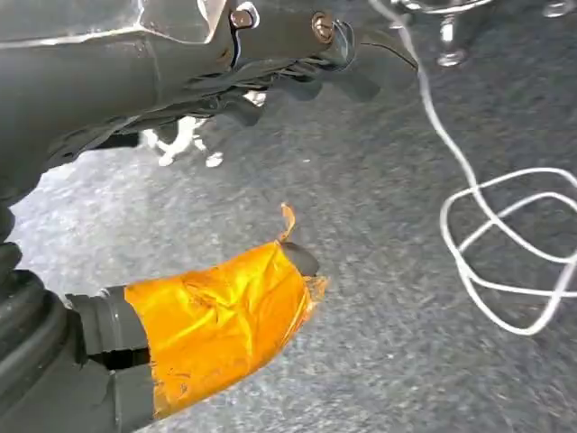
the surface at (540, 198) to the surface at (132, 276) straight line:
37in
the surface at (169, 238) to the surface at (474, 187) straight line:
29in
the surface at (511, 398) to the surface at (494, 106) straight line:
20in
which nearer the surface at (169, 238) or the surface at (540, 198):
the surface at (540, 198)
